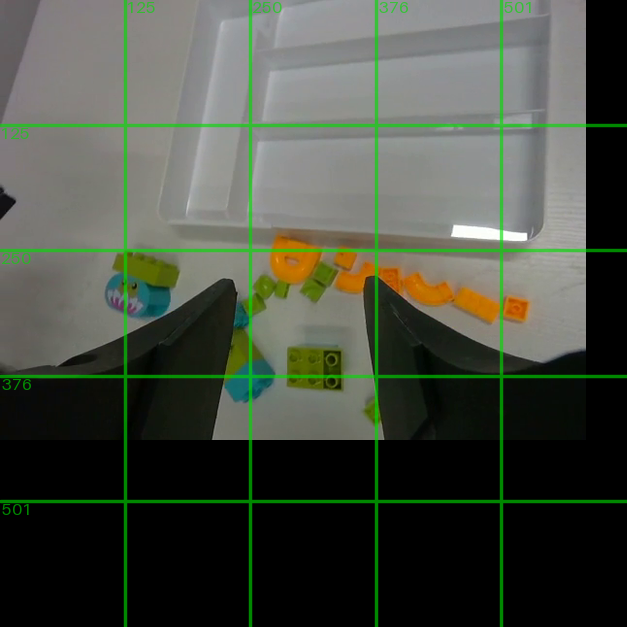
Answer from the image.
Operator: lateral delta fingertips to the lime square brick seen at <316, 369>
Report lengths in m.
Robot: 0.009 m right
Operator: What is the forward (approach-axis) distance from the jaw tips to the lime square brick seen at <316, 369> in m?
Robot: 0.032 m
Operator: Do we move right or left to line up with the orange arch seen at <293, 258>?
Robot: left
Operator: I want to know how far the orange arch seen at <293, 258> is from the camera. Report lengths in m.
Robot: 0.366 m
